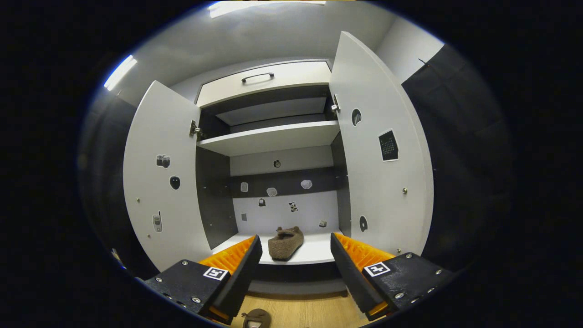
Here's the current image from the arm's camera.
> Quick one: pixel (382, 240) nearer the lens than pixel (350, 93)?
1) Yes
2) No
1)
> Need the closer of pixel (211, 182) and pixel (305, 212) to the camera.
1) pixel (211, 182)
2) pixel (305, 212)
1)
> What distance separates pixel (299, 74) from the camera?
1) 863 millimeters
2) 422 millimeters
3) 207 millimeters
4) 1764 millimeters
2)
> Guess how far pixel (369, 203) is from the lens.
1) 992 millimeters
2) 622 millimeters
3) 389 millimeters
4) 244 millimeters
4)
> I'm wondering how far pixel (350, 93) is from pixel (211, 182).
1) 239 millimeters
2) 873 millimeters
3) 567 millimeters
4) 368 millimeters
3)
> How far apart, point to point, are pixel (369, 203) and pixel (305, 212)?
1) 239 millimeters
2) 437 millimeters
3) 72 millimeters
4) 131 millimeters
2)
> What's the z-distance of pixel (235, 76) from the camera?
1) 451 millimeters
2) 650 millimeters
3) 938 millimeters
1)
